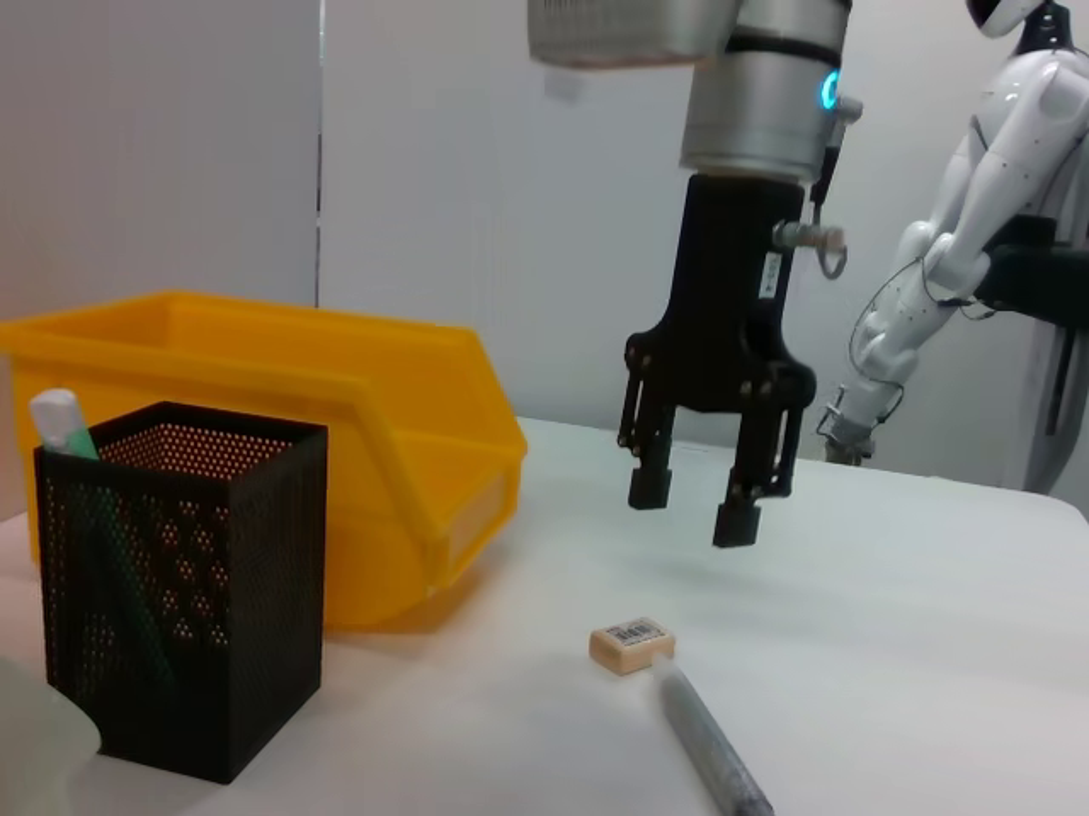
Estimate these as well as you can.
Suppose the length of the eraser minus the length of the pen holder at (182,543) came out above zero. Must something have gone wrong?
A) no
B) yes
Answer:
B
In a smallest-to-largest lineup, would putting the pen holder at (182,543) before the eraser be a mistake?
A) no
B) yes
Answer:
B
